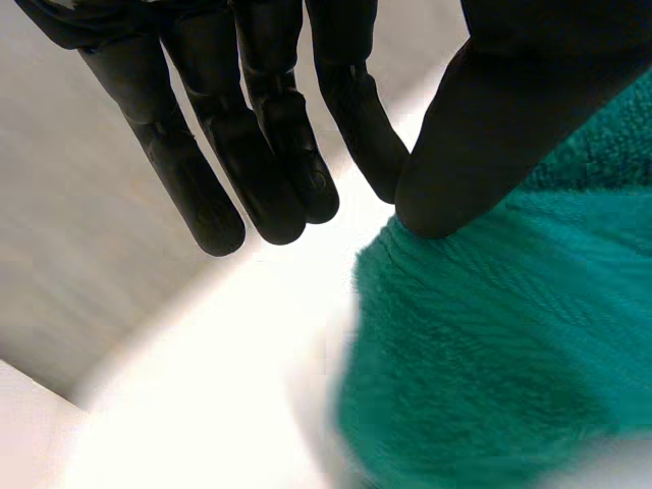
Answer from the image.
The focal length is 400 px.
What's the range from the camera to the surface at [411, 103]? Give it in cm. Return JSON.
=> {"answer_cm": 62.5}
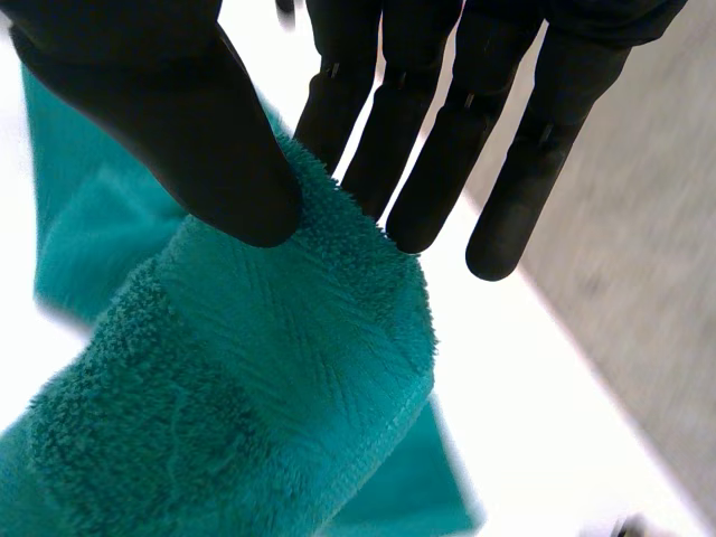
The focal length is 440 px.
What's the range from the camera to the surface at [651, 106]? Give it in cm. Return JSON.
=> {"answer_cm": 56.6}
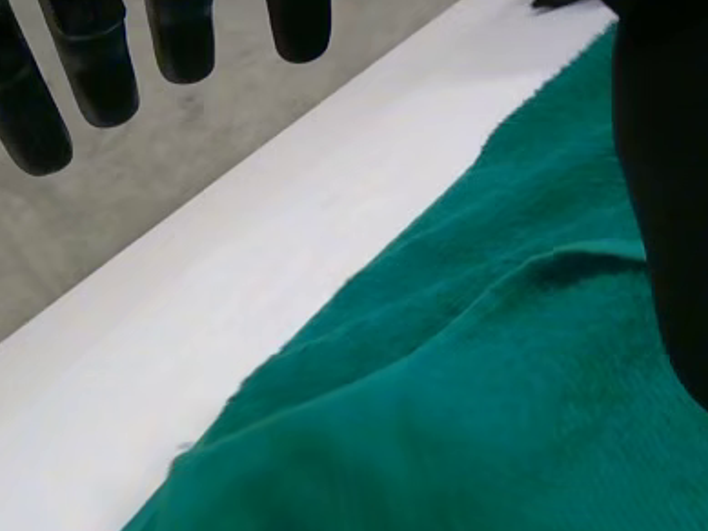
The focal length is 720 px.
What's the range from the camera to the surface at [195, 195]? Give it in cm. Return JSON.
=> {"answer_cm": 70.6}
